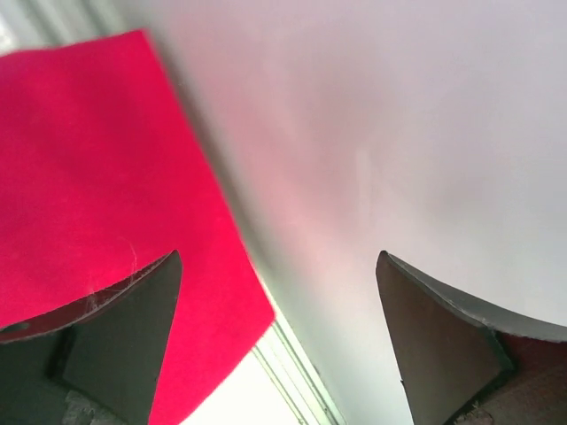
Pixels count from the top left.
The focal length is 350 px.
The remaining forward travel before the fingers are even with the cloth at 109,188 is 7 centimeters.
From the hand's current position, the cloth at 109,188 is to the left.
